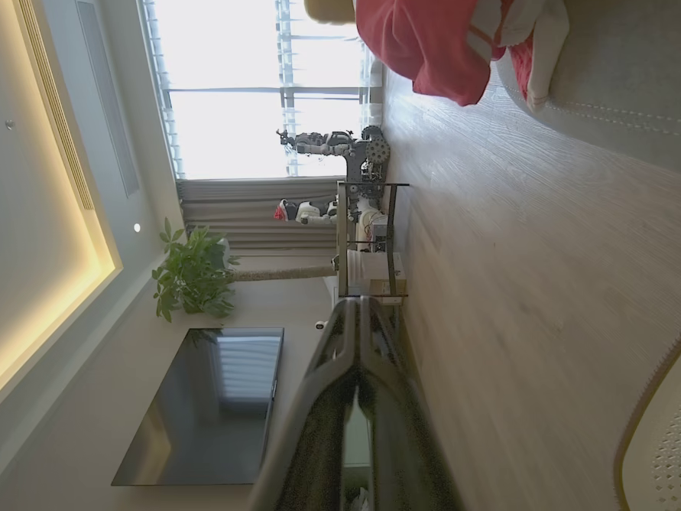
### Which object has the greater depth, the spot at (568, 480) or the plant at (191, 271)?
The plant at (191, 271).

### Which object has the greater depth, the spot at (446, 411) or the television at (202, 405)?
The television at (202, 405).

### Which object has the greater depth, the spot at (123, 477) or the spot at (6, 274)?
The spot at (6, 274).

### Which object has the greater depth, the spot at (76, 478) or the spot at (207, 203)?
The spot at (207, 203).

### Could you estimate how far the spot at (275, 387) is from the camera?
2.61 meters.

